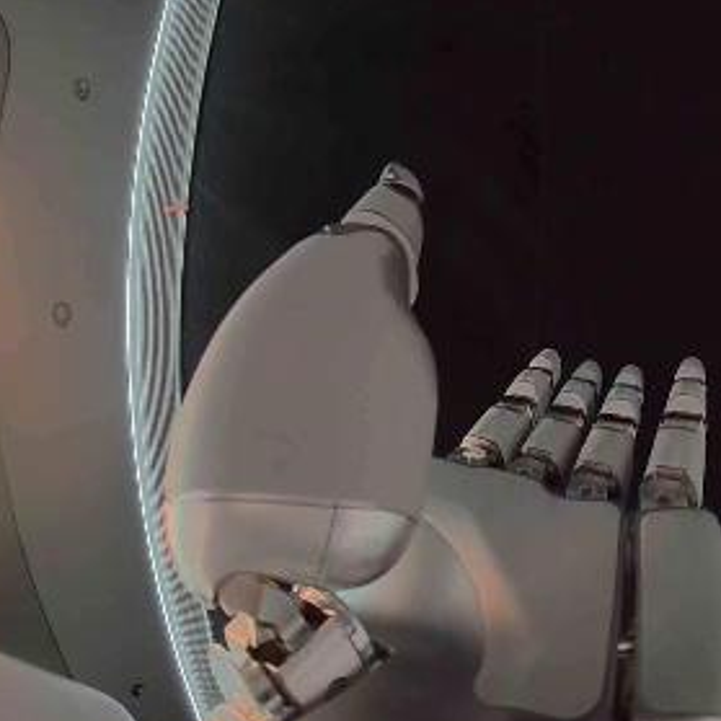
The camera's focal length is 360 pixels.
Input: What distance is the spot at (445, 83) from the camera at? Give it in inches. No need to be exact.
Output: Approximately 24in.
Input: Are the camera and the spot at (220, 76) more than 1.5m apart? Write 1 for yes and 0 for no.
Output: 0
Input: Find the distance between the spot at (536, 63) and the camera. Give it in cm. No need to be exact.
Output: 49cm from the camera.
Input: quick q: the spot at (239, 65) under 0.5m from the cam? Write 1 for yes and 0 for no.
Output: 0
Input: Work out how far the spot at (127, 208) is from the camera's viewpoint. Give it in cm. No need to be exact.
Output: The spot at (127, 208) sits about 112cm away.
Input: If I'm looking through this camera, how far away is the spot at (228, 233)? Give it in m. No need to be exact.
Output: Somewhere near 1.09m.
